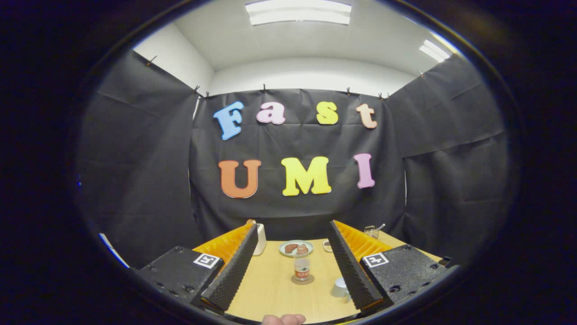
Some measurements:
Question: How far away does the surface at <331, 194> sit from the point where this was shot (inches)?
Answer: Its depth is about 39.4 inches.

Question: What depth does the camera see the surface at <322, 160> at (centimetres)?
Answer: It's roughly 106.5 centimetres from the lens.

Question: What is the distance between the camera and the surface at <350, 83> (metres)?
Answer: 1.368 metres or so.

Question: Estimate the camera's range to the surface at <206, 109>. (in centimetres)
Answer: Depth: 105.8 centimetres.

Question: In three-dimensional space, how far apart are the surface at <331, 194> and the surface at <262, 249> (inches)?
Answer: Estimated: 24.4 inches.

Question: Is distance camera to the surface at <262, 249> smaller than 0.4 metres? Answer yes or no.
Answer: no

